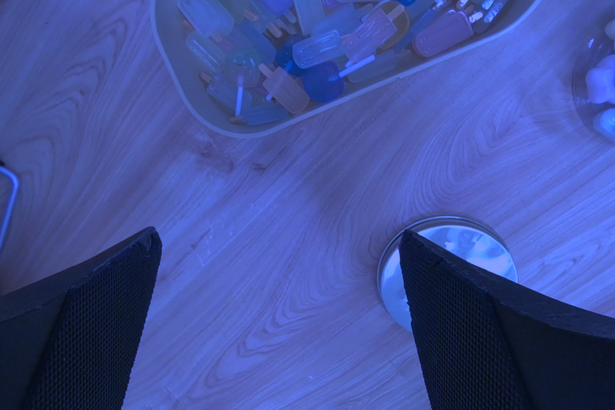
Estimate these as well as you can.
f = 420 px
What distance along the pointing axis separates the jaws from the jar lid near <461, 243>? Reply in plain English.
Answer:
Depth-wise, along the approach, the jar lid near <461, 243> lies in front of the fingers by 5 cm.
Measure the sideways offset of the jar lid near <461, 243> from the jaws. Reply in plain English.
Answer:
Lining my fingers up with the jar lid near <461, 243> takes a sideways move of 11 cm right.
